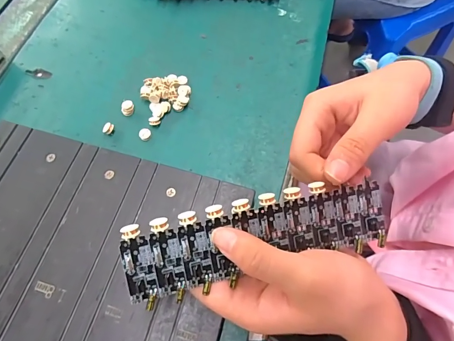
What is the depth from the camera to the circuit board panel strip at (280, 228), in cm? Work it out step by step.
Opposite edges: (123, 270), (381, 204)
True span parallel to the image plane ~ 15.4 cm
Apparent span = sqrt((381 - 123)**2 + (270 - 204)**2) = 266 px
Focal length ~ 320 px
Distance from the camera = focal length * true span / apparent span = 320 * 15.4 / 266 = 18.5 cm
